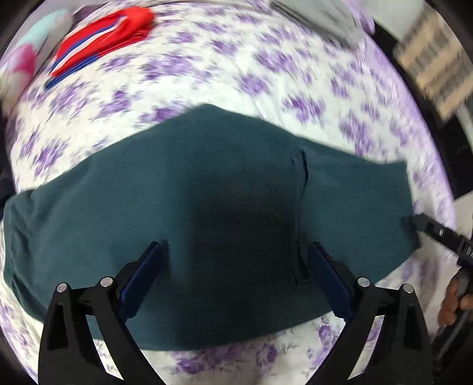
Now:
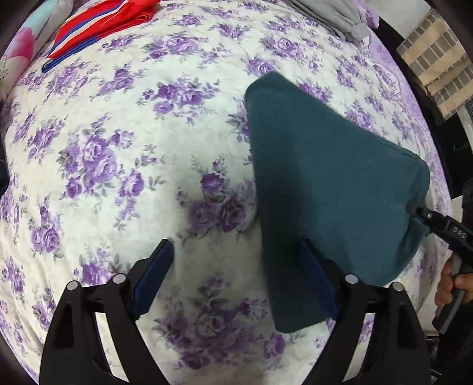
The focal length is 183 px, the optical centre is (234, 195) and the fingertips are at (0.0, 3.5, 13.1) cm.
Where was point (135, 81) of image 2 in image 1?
[132, 104]
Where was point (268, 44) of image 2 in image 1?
[261, 59]
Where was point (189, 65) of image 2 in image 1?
[182, 87]
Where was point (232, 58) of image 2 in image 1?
[225, 76]
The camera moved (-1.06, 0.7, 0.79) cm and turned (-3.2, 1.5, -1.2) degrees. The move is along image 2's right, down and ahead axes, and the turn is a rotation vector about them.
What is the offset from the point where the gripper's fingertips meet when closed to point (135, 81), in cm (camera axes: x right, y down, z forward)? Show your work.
Match in image 1: (132, 104)
Lens distortion: too large to triangulate
Depth ≈ 13.7 cm
Right of the camera ≈ -9.9 cm
Down from the camera ≈ -11.4 cm
Offset = (right, down, depth) - fingertips = (-9.9, -11.4, 13.7) - (0.0, 3.5, 13.1) = (-9.9, -14.9, 0.6) cm
Would closing now pinch that exact spot? no
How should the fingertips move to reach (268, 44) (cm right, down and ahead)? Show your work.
Match in image 1: (261, 59)
Lens distortion: too large to triangulate
Depth ≈ 19.2 cm
Right of the camera ≈ 4.9 cm
Down from the camera ≈ -21.4 cm
Offset = (right, down, depth) - fingertips = (4.9, -21.4, 19.2) - (0.0, 3.5, 13.1) = (4.9, -24.9, 6.1) cm
Would closing now pinch that exact spot? no
